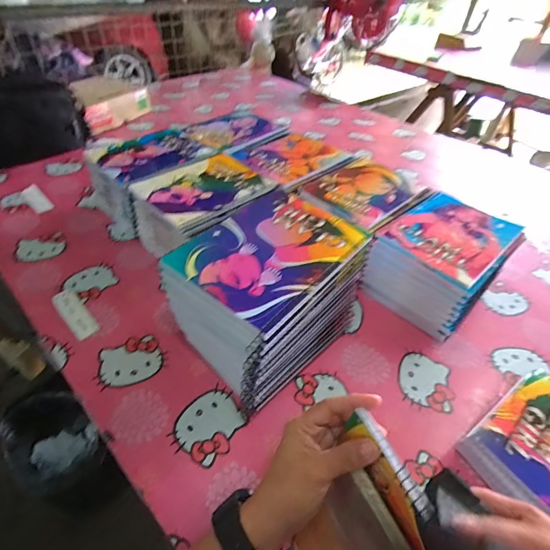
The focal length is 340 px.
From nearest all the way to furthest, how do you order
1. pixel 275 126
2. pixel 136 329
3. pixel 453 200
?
1. pixel 136 329
2. pixel 453 200
3. pixel 275 126

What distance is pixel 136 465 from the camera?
14.50 inches

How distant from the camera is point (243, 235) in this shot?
386mm

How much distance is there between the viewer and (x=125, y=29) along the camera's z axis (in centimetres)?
137.7

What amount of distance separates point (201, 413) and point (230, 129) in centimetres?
59.6

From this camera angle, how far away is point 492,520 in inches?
7.65

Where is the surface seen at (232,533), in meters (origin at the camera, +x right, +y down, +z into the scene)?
(-0.033, 0.201, 0.259)

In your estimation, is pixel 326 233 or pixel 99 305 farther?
pixel 99 305

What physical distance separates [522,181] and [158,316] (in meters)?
1.047

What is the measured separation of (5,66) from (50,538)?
63.17 inches

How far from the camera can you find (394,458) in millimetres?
244

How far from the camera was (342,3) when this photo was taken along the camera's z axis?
5.658 feet

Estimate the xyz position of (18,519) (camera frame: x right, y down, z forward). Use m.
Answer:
(-0.900, 0.859, 1.175)

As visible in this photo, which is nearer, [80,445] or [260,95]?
[80,445]

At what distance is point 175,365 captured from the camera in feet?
1.504

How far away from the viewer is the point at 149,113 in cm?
110.9

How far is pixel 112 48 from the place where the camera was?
1361 millimetres

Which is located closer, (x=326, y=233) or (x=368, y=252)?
(x=326, y=233)

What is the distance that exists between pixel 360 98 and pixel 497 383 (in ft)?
8.467

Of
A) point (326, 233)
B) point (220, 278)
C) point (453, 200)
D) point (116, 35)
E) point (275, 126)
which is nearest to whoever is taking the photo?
point (220, 278)

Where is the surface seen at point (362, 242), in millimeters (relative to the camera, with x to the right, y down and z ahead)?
(103, -38, 395)

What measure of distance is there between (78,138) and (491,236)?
980 millimetres

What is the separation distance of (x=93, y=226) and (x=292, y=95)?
1019 millimetres
